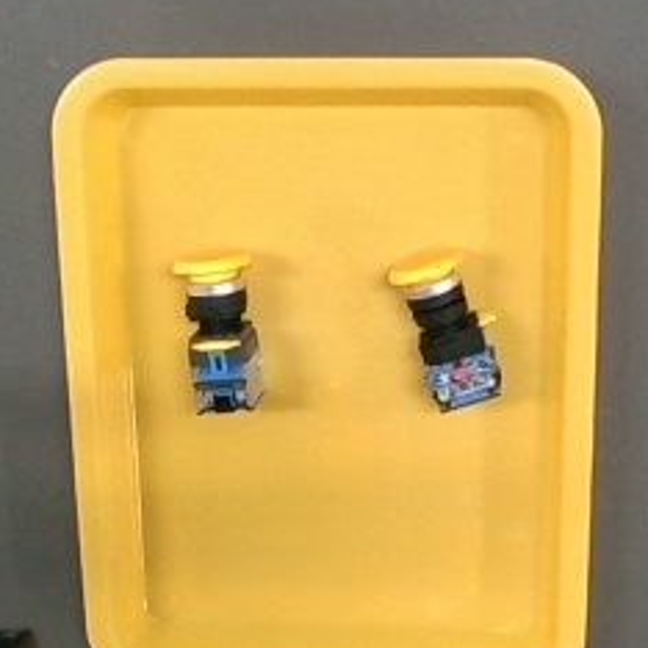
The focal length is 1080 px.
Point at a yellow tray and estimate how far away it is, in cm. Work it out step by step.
Pixel: (330, 541)
Edge pixels: (70, 378), (594, 378)
Size in the image = 594 - 70 = 524 px
Real size: about 26.4 cm
Depth = focal length * real size / size in the image = 1080 * 26.4 / 524 = 54.4 cm
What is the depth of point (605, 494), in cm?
57.3
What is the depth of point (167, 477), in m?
0.58
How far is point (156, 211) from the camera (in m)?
0.55
